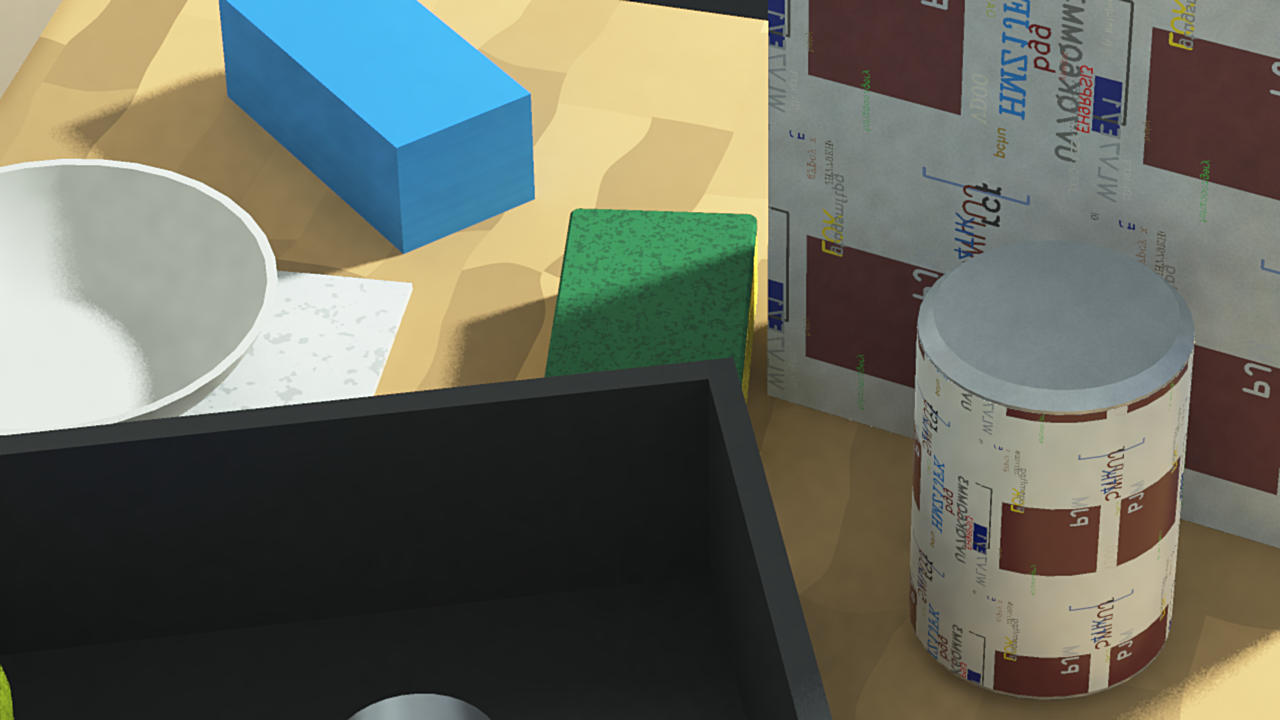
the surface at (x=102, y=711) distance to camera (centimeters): 114.9
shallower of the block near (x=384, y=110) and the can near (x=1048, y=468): can
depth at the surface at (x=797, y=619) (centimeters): 106.6
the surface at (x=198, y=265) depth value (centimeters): 128.4
